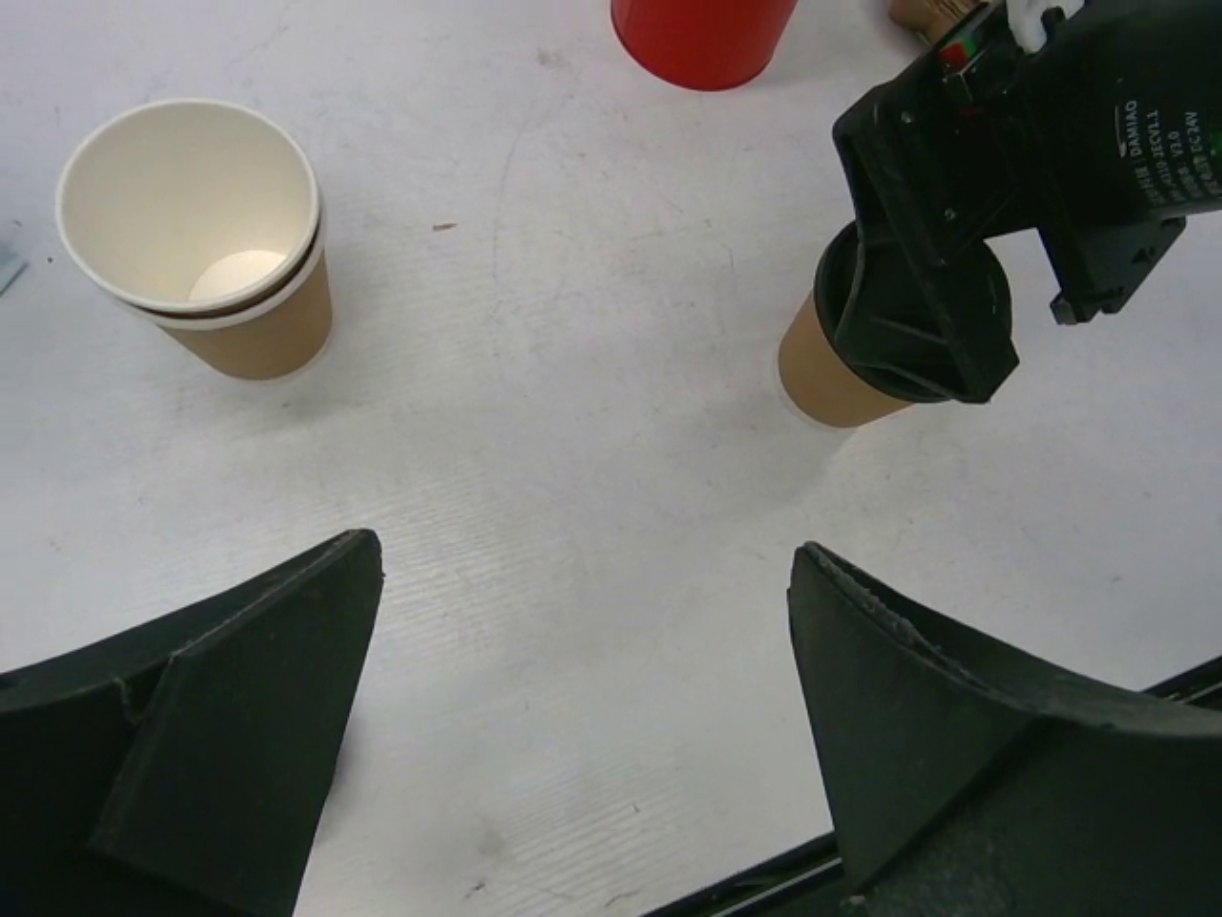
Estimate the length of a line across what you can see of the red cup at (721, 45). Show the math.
True span ≈ 8.8 cm
Edges: (625, 45), (776, 45)
Span in the image = 776 − 625 = 151 px
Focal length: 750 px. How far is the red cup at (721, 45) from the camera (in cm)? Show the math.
Distance = focal length × true span ÷ span in the image = 750 × 8.8 ÷ 151 = 43.7 cm
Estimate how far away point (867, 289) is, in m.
0.274
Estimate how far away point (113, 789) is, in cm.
7.1
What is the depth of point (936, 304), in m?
0.227
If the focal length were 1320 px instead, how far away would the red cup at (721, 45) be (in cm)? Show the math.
Distance = focal length × true span ÷ span in the image = 1320 × 8.8 ÷ 151 = 76.9 cm
